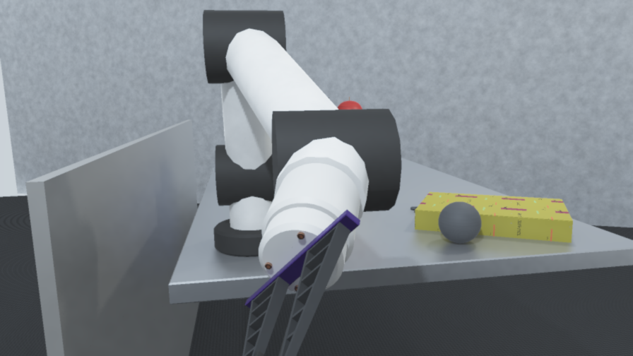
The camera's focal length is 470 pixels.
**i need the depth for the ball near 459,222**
I'd say 72.4 cm.

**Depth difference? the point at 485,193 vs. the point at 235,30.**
The point at 485,193 is 54.4 cm farther back.

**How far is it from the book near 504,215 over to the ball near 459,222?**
Roughly 10.8 cm in a straight line.

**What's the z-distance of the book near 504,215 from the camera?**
Close to 78.1 cm.

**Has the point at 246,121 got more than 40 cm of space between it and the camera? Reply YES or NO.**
YES

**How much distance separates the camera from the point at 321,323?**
About 202.1 cm from the camera.

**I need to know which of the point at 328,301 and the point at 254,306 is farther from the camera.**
The point at 328,301 is more distant.

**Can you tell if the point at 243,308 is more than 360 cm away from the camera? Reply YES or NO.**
NO

